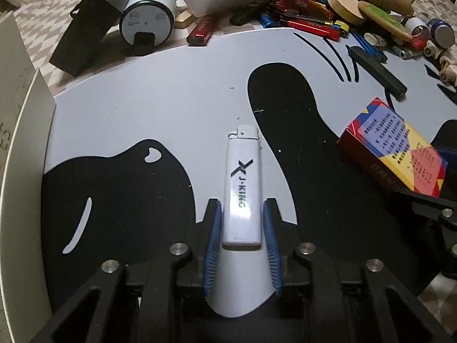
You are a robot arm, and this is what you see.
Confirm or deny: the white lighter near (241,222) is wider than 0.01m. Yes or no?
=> Yes
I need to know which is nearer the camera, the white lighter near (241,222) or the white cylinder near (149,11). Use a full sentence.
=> Between the white lighter near (241,222) and the white cylinder near (149,11), the one that comes first in depth is the white lighter.
